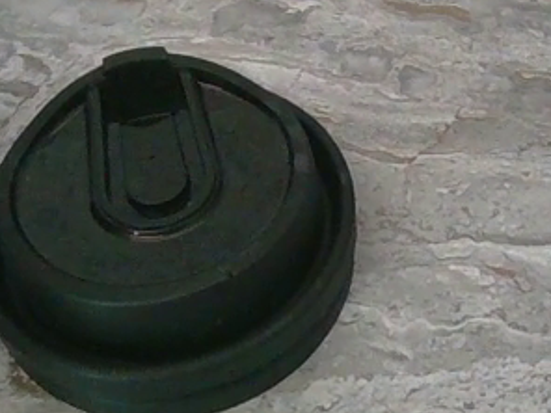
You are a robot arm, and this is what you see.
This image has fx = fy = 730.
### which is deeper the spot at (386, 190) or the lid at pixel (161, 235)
The spot at (386, 190)

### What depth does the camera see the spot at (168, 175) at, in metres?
0.164 m

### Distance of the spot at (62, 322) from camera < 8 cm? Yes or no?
No

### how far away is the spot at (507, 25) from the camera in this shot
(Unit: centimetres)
24.0 cm

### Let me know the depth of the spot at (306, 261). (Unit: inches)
6.3 in

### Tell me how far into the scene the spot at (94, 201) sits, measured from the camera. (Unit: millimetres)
161 mm

